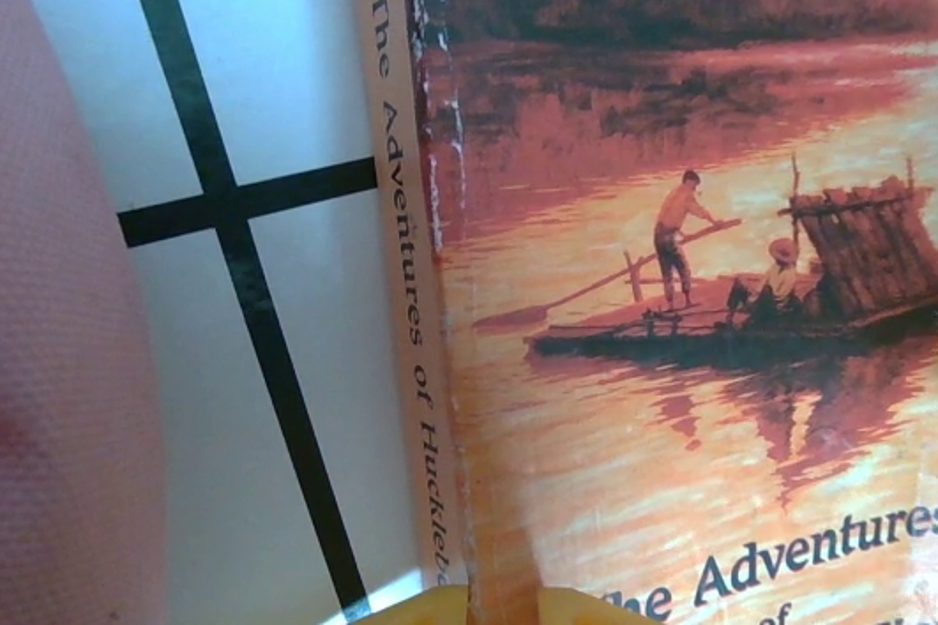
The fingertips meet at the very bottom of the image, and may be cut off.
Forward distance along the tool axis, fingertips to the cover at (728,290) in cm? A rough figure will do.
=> 2 centimeters
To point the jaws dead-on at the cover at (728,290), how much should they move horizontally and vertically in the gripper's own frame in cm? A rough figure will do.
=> 3 centimeters to the right / 4 centimeters up
